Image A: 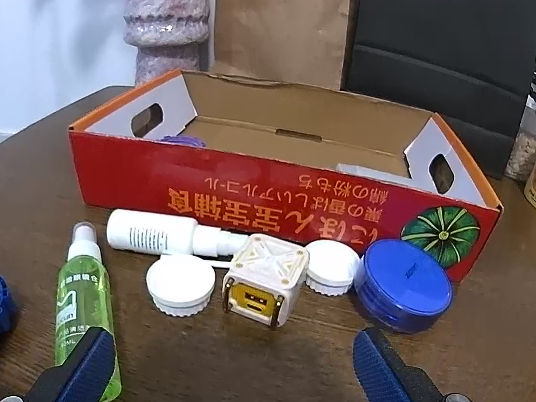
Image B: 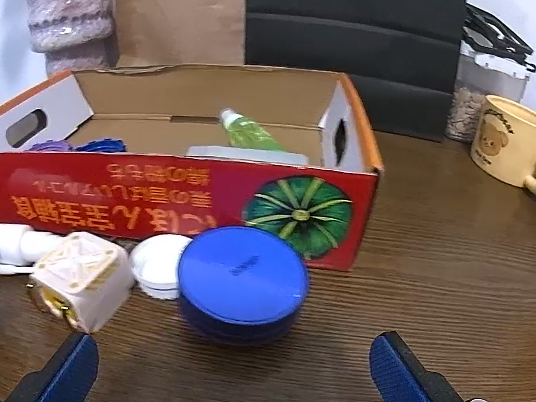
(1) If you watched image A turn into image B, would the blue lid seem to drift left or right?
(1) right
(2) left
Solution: (2)
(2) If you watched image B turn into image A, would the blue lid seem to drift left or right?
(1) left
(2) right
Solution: (2)
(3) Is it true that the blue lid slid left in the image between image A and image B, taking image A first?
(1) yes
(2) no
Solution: (1)
